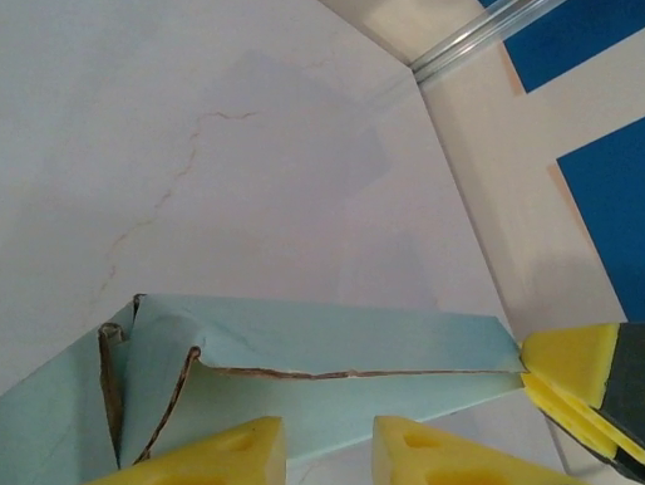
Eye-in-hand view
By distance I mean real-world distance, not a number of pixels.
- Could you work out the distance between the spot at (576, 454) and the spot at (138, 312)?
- Around 73 cm.
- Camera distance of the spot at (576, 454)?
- Around 65 cm.
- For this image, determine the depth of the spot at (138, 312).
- Around 9 cm.
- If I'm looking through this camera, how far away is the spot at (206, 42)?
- Around 38 cm.
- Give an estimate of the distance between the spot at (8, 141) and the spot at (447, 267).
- Around 45 cm.
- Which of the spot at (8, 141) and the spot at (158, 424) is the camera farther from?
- The spot at (8, 141).
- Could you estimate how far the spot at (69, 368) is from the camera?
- Around 10 cm.
